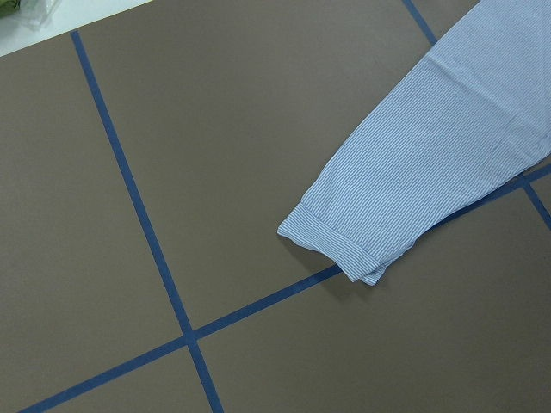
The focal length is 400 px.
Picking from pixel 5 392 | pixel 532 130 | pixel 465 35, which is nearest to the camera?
pixel 5 392

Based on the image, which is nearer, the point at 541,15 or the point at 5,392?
the point at 5,392

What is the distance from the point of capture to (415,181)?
44.3 centimetres

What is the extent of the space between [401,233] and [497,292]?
115mm

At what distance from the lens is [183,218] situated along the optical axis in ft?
1.418

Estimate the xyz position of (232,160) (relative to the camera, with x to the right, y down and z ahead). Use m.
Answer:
(-0.049, -0.054, 0.450)

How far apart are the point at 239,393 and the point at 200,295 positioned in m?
0.103

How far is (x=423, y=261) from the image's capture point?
423 mm

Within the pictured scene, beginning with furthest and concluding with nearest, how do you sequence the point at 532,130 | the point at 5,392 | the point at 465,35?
the point at 465,35 → the point at 532,130 → the point at 5,392

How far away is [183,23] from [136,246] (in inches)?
11.04

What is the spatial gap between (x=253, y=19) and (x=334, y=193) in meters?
0.245

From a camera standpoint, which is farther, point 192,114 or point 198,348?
point 192,114

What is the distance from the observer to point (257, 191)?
1.447 ft

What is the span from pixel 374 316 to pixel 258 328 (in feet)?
0.390

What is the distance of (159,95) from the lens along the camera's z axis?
470 millimetres

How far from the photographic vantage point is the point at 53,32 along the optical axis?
608mm

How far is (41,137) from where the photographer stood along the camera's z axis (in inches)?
17.92

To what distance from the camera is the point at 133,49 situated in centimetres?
48.5

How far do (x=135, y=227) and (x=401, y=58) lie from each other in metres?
0.368

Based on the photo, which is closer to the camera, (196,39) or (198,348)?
(198,348)

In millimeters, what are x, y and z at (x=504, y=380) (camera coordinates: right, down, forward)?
(226, 170, 393)

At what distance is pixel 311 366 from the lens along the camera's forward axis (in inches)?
15.56

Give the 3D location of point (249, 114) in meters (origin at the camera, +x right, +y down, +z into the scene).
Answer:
(-0.031, -0.109, 0.464)
